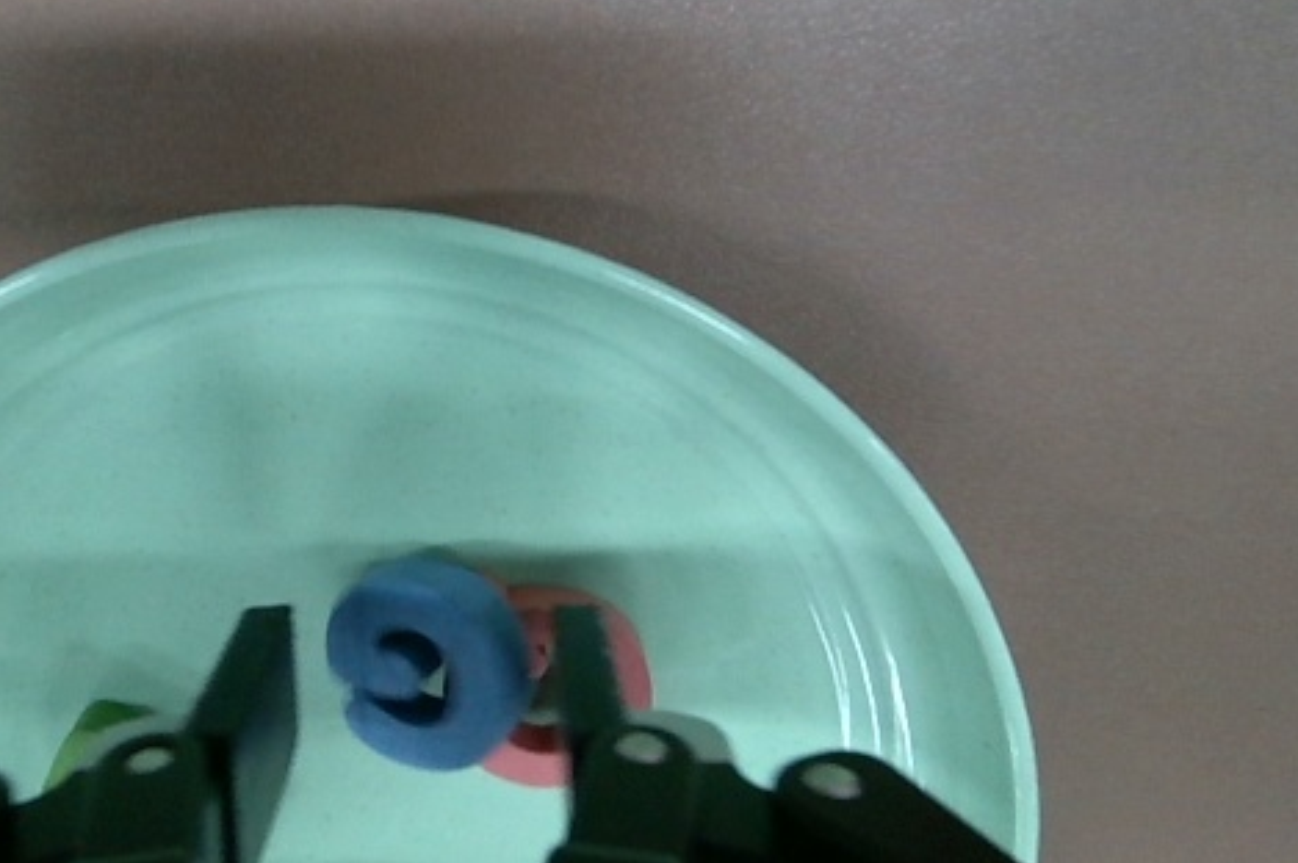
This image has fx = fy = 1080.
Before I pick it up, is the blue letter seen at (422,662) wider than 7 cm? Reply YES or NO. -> NO
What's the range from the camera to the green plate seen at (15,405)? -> 159 mm
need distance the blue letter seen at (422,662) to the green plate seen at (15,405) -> 71 mm
